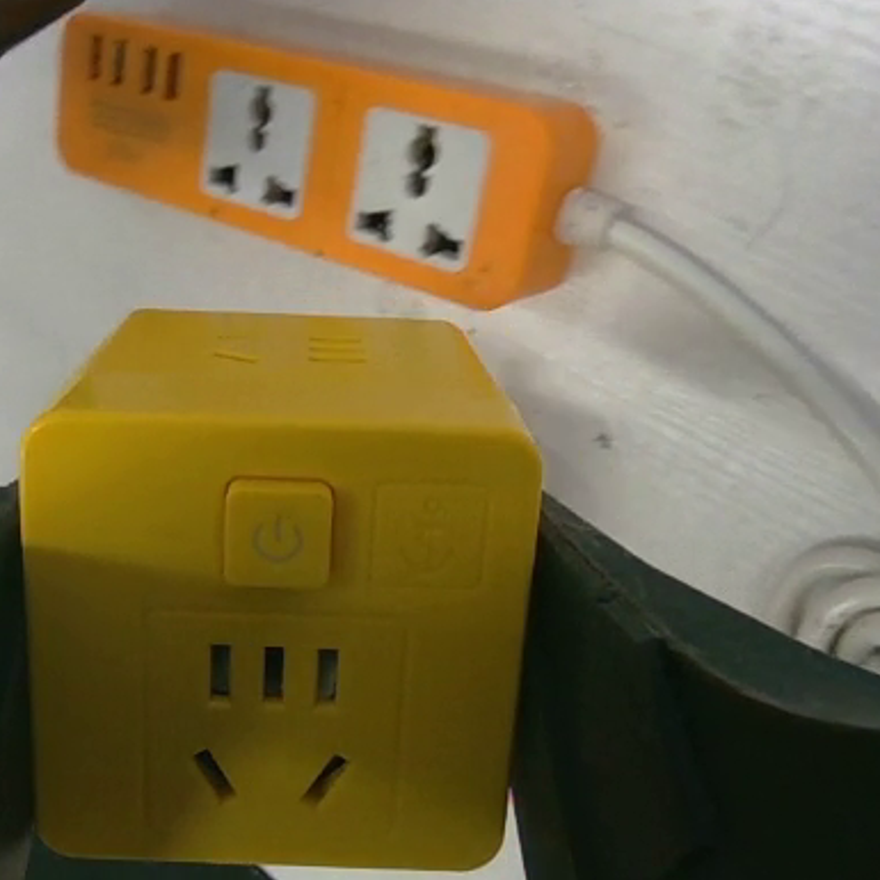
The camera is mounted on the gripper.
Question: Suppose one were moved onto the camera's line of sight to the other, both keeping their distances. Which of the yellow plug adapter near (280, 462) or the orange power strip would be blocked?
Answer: the orange power strip

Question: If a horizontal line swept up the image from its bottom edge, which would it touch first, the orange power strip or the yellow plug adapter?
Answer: the yellow plug adapter

